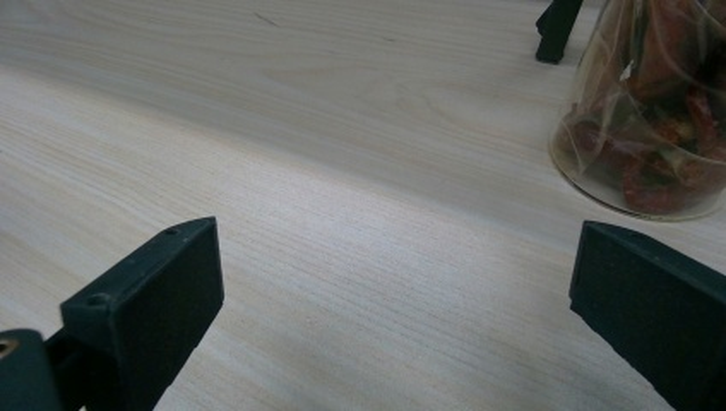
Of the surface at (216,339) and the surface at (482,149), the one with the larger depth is the surface at (482,149).
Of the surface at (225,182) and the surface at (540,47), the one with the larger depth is the surface at (540,47).
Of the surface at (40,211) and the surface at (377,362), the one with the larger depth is the surface at (40,211).
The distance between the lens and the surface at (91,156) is 17.7 centimetres.
